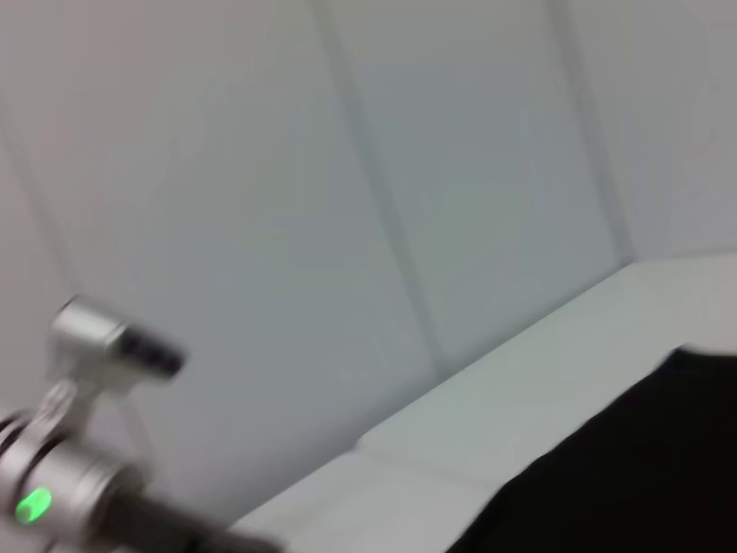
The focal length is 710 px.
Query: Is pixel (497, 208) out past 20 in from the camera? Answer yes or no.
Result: yes
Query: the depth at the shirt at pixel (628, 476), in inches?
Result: 23.0 in
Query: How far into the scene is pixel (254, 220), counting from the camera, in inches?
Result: 34.6 in
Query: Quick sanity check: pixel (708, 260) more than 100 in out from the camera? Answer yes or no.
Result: no
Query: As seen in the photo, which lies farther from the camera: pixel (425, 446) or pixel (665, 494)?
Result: pixel (425, 446)
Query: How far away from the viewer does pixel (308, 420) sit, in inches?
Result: 36.1 in
